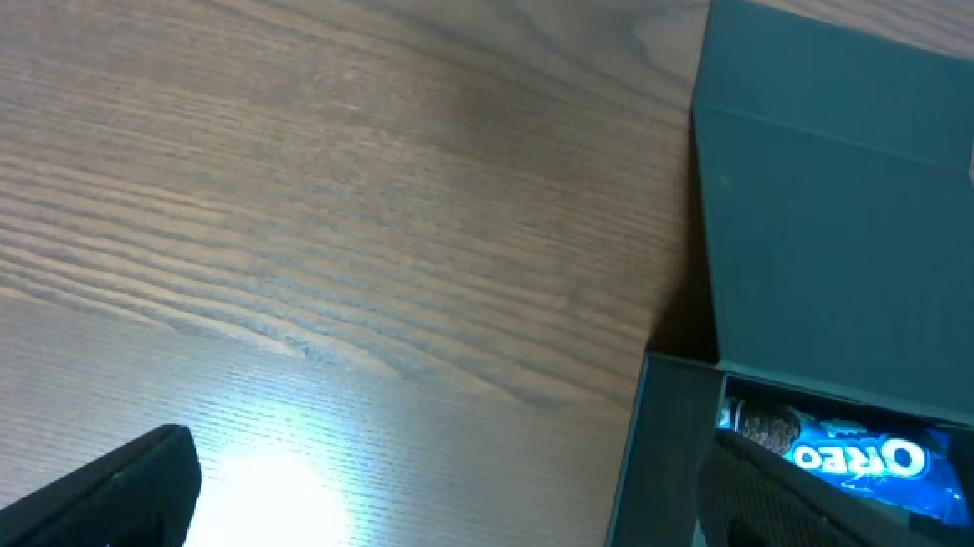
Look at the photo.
How close are the fingertips to the blue Oreo pack, distance-wise? Roughly is fine.
Around 14 inches

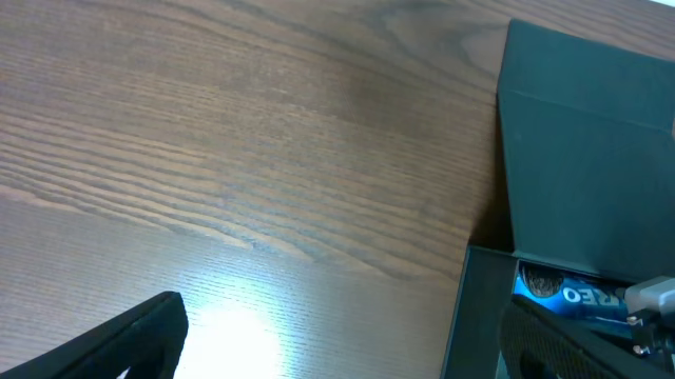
How close are the fingertips to the blue Oreo pack, distance-wise? Roughly is fine.
Around 12 inches

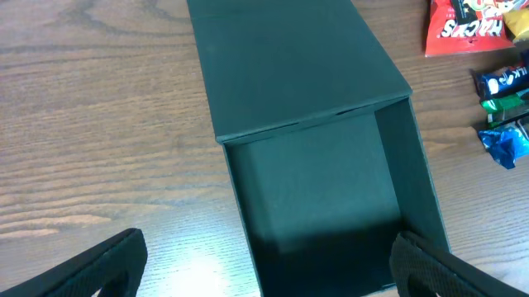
How close are the fingertips to the red packet @ (478, 36), distance-wise? Roughly is fine.
Around 16 inches

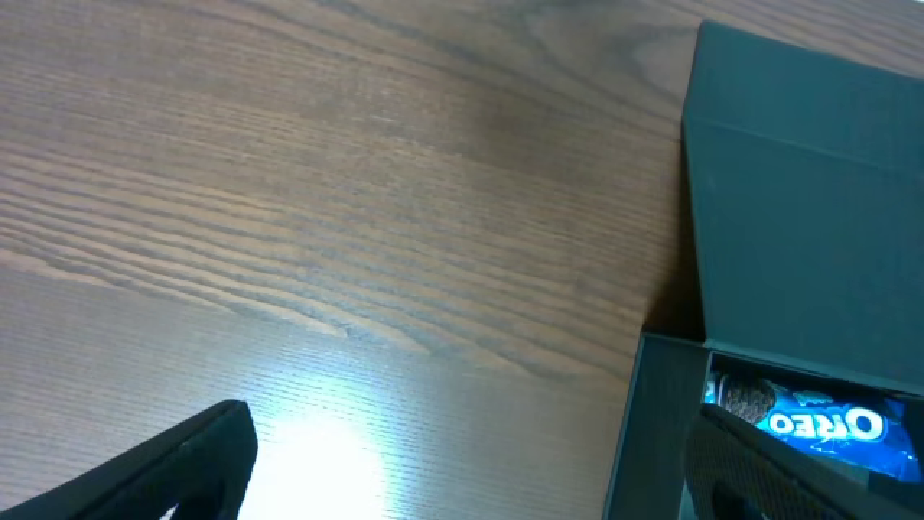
How close are the fingertips to the blue Oreo pack, distance-wise? Roughly is fine.
Around 14 inches

